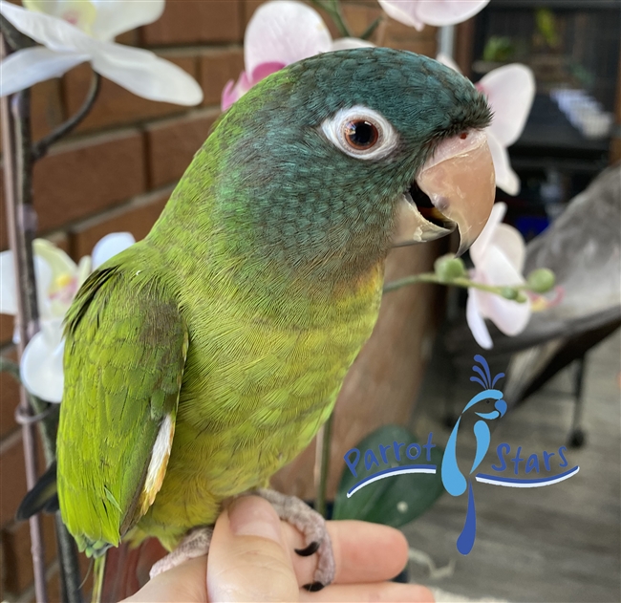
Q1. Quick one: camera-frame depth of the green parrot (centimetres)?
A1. About 20.0 cm.

